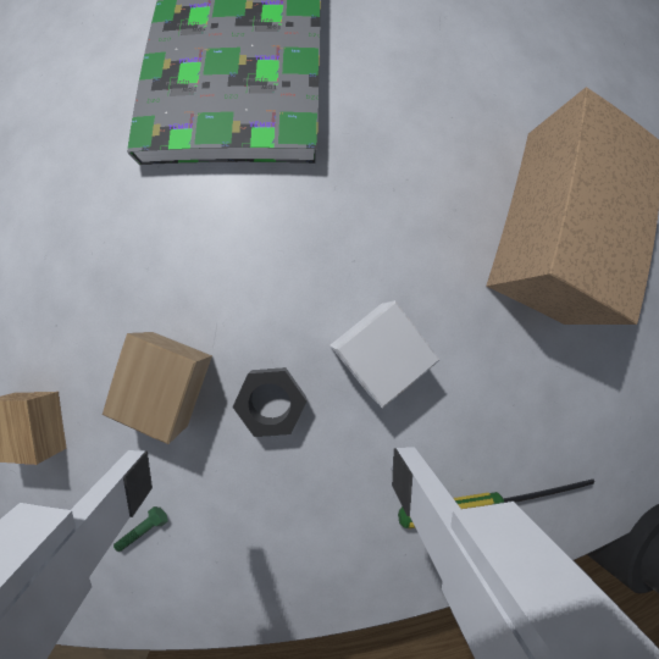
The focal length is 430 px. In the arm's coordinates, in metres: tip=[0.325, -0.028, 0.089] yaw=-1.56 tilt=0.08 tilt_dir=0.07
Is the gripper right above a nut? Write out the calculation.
Nut: pixel (261, 421)
Where the gripper would land: (281, 406)
Gap right in the picture ≈ -0.011 m
Gap up in the picture ≈ -0.006 m
Picture right, in the arm's axes = (cos(yaw), sin(yaw)) = (cos(-1.56), sin(-1.56)) = (0.011, -1.000)
Picture up, in the arm's axes = (-sin(yaw), cos(yaw)) = (1.000, 0.011)
Move = gap right · picture right + gap up · picture up = -0.011 · (0.011, -1.000) + (-0.006) · (1.000, 0.011) = (-0.006, 0.011) m
Target = tip + move = (0.325, -0.028) + (-0.006, 0.011) = (0.319, -0.017) m
Length of the move = √((-0.006)² + 0.011²) = 0.013 m
Lined up (within 0.02 m)? 0.013 < 0.02, so yes
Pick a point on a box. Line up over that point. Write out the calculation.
Box: pixel (582, 216)
Where the gripper would land: (281, 406)
Gap right in the picture ≈ 0.164 m
Gap up in the picture ≈ 0.108 m
Picture right, in the arm's axes = (cos(yaw), sin(yaw)) = (cos(-1.56), sin(-1.56)) = (0.011, -1.000)
Picture up, in the arm's axes = (-sin(yaw), cos(yaw)) = (1.000, 0.011)
Move = gap right · picture right + gap up · picture up = 0.164 · (0.011, -1.000) + 0.108 · (1.000, 0.011) = (0.110, -0.163) m
Target = tip + move = (0.325, -0.028) + (0.110, -0.163) = (0.435, -0.191) m
Length of the move = √(0.110² + (-0.163)²) = 0.197 m
Lined up already (within 0.02 m)? 0.197 ≥ 0.02, so no
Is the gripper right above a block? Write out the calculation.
Block: pixel (155, 385)
Where the gripper would land: (281, 406)
Gap right in the picture ≈ -0.067 m
Gap up in the picture ≈ 0.021 m
Picture right, in the arm's axes = (cos(yaw), sin(yaw)) = (cos(-1.56), sin(-1.56)) = (0.011, -1.000)
Picture up, in the arm's axes = (-sin(yaw), cos(yaw)) = (1.000, 0.011)
Move = gap right · picture right + gap up · picture up = -0.067 · (0.011, -1.000) + 0.021 · (1.000, 0.011) = (0.020, 0.067) m
Target = tip + move = (0.325, -0.028) + (0.020, 0.067) = (0.345, 0.039) m
Length of the move = √(0.020² + 0.067²) = 0.070 m
Lined up (within 0.02 m)? 0.070 ≥ 0.02, so no
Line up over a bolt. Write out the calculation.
Bolt: pixel (142, 529)
Where the gripper would land: (281, 406)
Gap right in the picture ≈ -0.098 m
Gap up in the picture ≈ -0.086 m
Picture right, in the arm's axes = (cos(yaw), sin(yaw)) = (cos(-1.56), sin(-1.56)) = (0.011, -1.000)
Picture up, in the arm's axes = (-sin(yaw), cos(yaw)) = (1.000, 0.011)
Move = gap right · picture right + gap up · picture up = -0.098 · (0.011, -1.000) + (-0.086) · (1.000, 0.011) = (-0.087, 0.097) m
Target = tip + move = (0.325, -0.028) + (-0.087, 0.097) = (0.238, 0.069) m
Length of the move = √((-0.087)² + 0.097²) = 0.130 m
Lined up already (within 0.02 m)? 0.130 ≥ 0.02, so no
